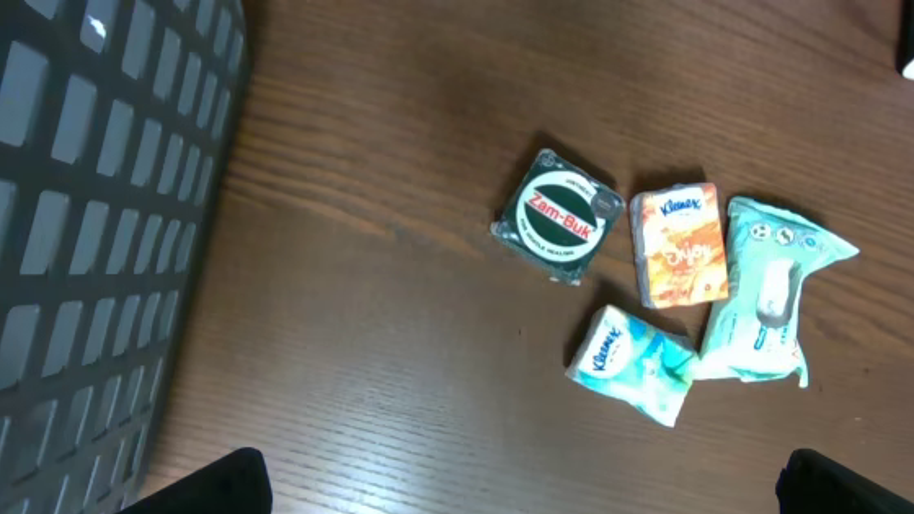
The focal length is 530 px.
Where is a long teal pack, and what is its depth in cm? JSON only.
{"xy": [782, 247], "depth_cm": 33.4}
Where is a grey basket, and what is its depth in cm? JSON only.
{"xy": [121, 70], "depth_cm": 18.0}
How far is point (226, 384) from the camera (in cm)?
32.5
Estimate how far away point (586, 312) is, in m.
0.355
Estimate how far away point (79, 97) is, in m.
0.162
